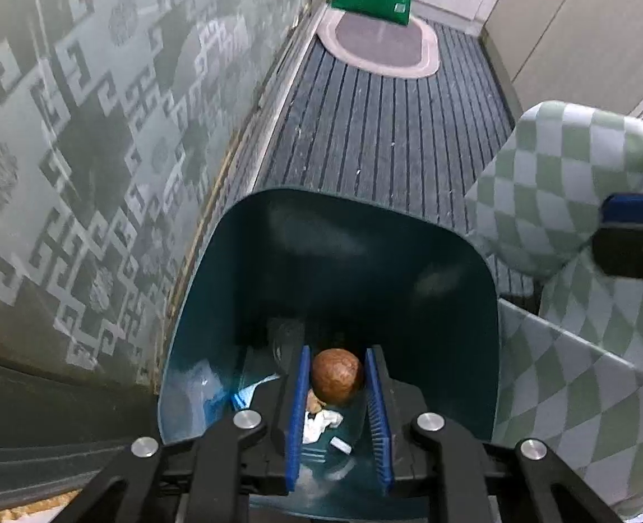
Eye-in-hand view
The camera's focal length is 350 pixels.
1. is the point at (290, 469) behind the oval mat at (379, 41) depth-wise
no
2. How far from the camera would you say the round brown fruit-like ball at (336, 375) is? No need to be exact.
112mm
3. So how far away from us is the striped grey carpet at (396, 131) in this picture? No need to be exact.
708mm
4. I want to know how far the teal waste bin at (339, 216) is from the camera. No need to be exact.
271mm
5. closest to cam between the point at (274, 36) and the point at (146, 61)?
the point at (146, 61)
